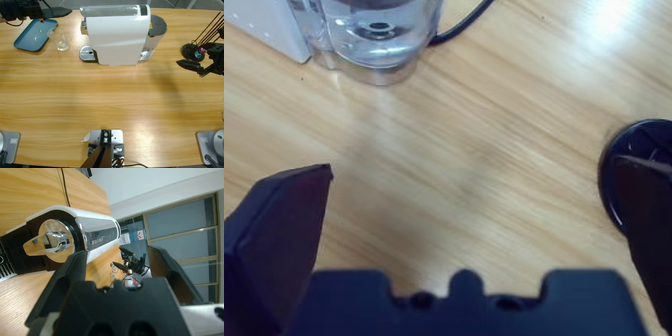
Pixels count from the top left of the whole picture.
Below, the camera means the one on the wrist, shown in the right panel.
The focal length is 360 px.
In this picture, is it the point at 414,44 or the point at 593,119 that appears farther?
the point at 593,119

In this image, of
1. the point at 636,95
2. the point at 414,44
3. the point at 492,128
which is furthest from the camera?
the point at 636,95

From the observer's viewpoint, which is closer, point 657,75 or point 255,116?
point 255,116

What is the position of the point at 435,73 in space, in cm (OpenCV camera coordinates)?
(-1.0, -7.2, 28.2)

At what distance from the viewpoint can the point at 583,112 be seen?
292 mm

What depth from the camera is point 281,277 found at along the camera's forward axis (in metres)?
0.086

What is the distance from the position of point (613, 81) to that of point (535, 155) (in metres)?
0.100

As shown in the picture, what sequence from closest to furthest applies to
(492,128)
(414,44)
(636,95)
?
1. (414,44)
2. (492,128)
3. (636,95)

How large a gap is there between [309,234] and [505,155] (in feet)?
0.627

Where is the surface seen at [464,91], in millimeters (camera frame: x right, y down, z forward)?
(13, -59, 281)

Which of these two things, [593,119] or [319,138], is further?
[593,119]

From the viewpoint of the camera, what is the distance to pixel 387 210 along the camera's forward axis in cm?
25.0

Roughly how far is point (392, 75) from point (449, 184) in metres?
0.088

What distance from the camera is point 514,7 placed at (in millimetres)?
308

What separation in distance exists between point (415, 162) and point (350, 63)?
0.261 feet

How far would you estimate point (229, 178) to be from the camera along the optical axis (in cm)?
24.1

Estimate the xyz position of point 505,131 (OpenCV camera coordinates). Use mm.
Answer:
(45, -28, 278)

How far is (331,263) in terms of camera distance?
9.29 inches

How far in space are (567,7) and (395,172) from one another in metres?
0.209

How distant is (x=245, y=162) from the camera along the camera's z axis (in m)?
0.245

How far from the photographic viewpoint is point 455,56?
288 millimetres

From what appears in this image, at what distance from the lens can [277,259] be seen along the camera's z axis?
85 millimetres

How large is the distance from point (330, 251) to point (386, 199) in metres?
0.050
